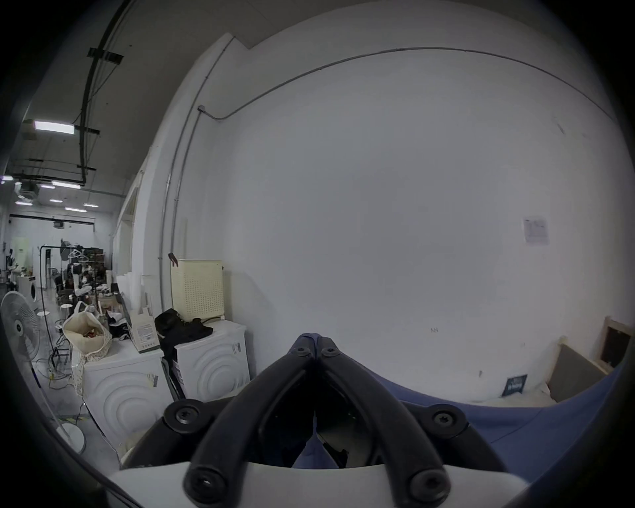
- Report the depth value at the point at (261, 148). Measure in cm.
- 142 centimeters
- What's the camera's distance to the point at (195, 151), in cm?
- 163 centimeters
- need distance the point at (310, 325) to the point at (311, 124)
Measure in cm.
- 144 centimeters
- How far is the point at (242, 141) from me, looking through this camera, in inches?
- 62 inches
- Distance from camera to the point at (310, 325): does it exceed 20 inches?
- Yep
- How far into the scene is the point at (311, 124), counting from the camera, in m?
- 1.21 meters
